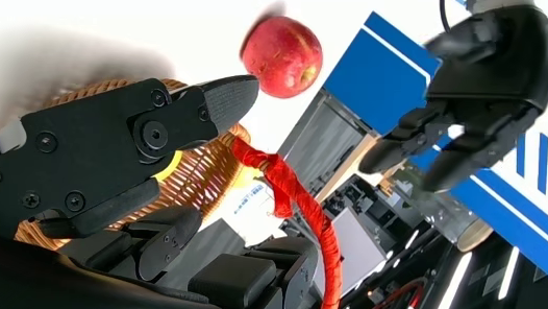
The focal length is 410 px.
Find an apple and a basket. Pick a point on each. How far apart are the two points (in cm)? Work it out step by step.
Apple: pixel (283, 54), depth ≈ 39.0 cm
Basket: pixel (199, 180), depth ≈ 35.6 cm
Gap in the image plane ≈ 14.3 cm
Depth gap = 39.0 - 35.6 = 3.4 cm
Distance = √(gap in the image plane² + depth gap²) = √(14.3² + 3.4²) = 14.7 cm
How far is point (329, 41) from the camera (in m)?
0.621
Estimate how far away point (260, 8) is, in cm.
38.8
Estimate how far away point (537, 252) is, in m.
1.090
